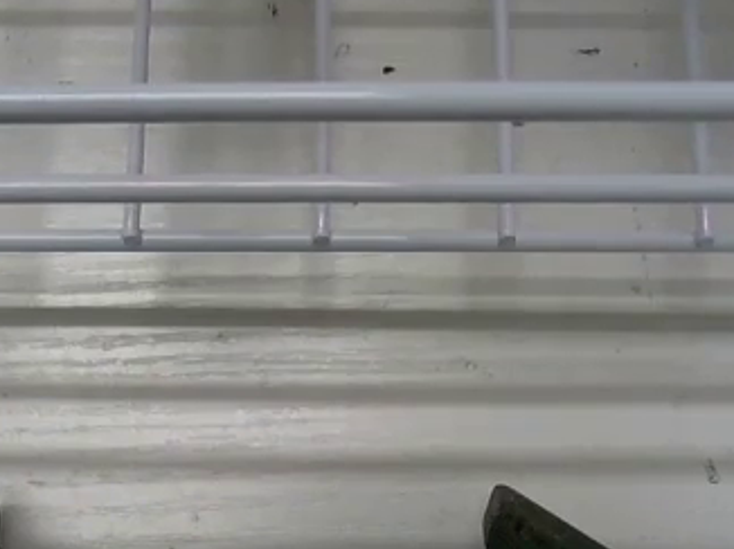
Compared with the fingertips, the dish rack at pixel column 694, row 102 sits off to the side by 4.4 cm right.
